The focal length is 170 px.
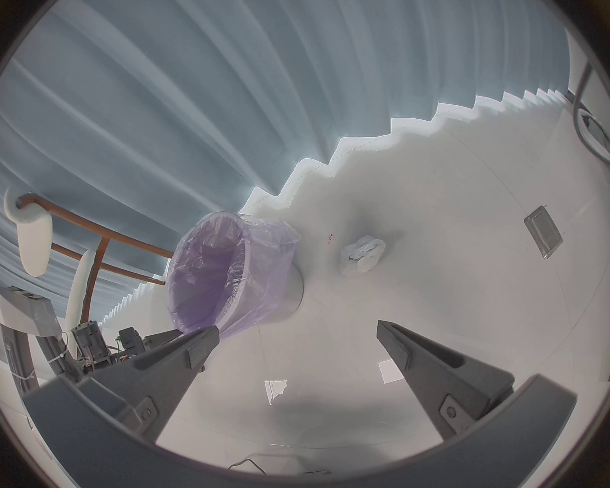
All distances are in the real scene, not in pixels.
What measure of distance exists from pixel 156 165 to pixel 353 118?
1.959ft

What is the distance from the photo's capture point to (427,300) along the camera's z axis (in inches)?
11.41

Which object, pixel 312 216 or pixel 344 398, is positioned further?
pixel 312 216

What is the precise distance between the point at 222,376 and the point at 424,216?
663mm

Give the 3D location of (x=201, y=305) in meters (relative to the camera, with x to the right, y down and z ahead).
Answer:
(-0.205, 0.123, 0.299)

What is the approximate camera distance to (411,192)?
0.397 m

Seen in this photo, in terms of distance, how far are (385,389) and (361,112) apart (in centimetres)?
68.9

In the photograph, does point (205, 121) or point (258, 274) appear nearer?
point (258, 274)

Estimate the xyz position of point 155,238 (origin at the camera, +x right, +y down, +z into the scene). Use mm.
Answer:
(-558, -21, 514)

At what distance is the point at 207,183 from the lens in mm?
499

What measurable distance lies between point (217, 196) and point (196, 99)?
0.323 metres

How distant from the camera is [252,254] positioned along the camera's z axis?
23.8 centimetres

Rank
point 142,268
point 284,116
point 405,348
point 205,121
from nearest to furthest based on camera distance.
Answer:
point 405,348 < point 205,121 < point 284,116 < point 142,268

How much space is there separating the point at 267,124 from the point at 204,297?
49.0 centimetres

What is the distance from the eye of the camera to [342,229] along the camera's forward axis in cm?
46.6

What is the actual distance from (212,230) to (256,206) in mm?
368

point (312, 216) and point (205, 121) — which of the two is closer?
point (205, 121)

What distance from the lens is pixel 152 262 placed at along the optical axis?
0.679 meters

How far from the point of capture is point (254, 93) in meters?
0.357

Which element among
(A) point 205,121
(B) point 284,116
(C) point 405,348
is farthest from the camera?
(B) point 284,116

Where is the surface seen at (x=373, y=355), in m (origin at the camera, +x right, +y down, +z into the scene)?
(0.137, 0.219, 0.293)

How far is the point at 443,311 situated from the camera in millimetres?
267

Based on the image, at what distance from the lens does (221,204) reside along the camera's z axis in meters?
0.569
